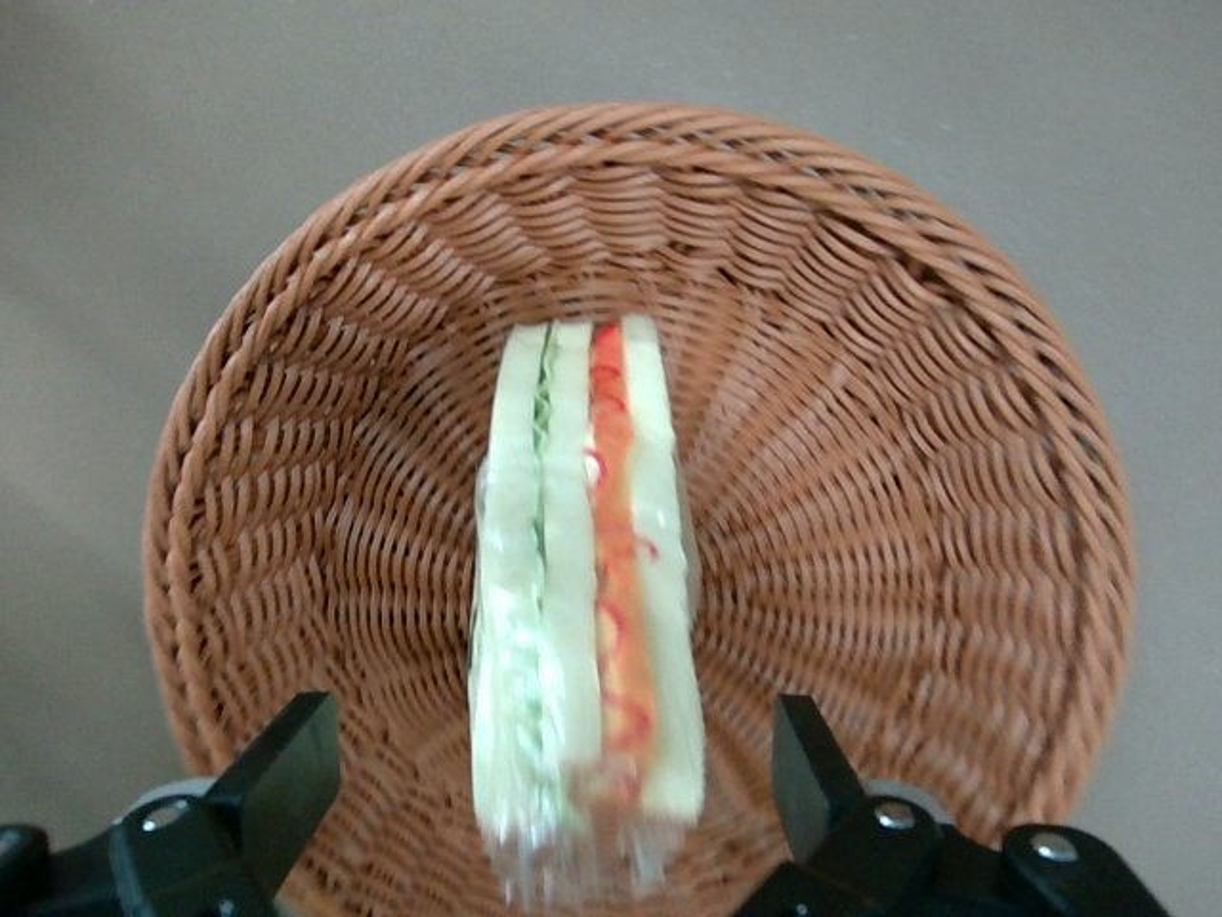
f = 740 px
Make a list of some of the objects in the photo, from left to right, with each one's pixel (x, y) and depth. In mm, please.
1. wrapped sandwich: [589, 736], 150 mm
2. brown wicker basket: [909, 499], 253 mm

